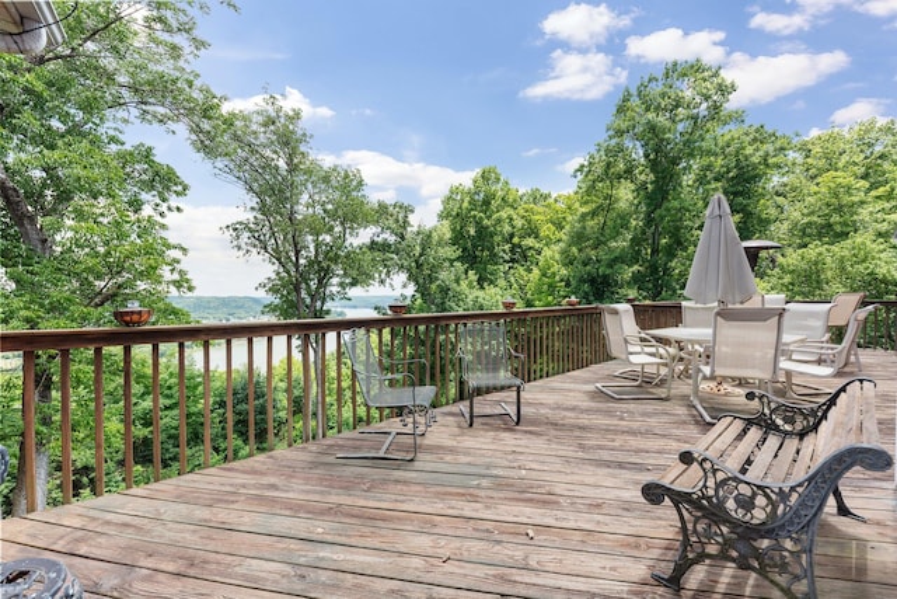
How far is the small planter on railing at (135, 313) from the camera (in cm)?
260.9
